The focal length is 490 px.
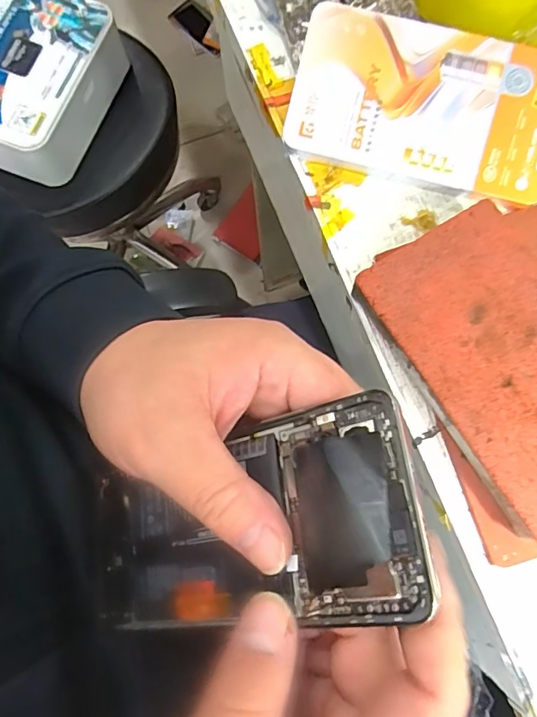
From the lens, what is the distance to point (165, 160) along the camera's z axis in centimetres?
71.5

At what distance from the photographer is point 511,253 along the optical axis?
0.934ft

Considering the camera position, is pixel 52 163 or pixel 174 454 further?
pixel 52 163

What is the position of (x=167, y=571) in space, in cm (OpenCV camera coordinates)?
(-4.3, 9.0, 20.4)

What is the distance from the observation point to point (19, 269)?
23.0 cm

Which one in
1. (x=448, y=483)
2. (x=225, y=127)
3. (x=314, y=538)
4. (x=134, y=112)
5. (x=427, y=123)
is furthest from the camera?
(x=225, y=127)

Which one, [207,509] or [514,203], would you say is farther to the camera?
[514,203]

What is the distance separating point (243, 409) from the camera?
19.1 centimetres

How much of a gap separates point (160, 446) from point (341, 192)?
23.2 centimetres

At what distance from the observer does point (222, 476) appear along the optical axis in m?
0.170

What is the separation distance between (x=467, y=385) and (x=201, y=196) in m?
1.001

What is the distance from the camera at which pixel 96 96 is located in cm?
66.5

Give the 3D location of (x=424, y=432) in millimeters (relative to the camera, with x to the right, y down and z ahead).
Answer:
(95, 45, 293)

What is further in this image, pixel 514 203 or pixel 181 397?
pixel 514 203

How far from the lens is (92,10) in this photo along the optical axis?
0.649m

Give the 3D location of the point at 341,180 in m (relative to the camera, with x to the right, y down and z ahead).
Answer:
(0.050, -0.119, 0.337)

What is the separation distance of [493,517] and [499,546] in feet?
0.054

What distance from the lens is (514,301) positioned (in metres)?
0.277

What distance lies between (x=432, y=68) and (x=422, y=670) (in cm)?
32.8

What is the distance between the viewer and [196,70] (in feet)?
4.203

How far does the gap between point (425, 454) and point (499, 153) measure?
0.635 ft

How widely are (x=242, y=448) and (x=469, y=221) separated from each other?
19.9cm

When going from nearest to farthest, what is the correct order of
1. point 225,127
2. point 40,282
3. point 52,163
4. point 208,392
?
point 208,392 → point 40,282 → point 52,163 → point 225,127
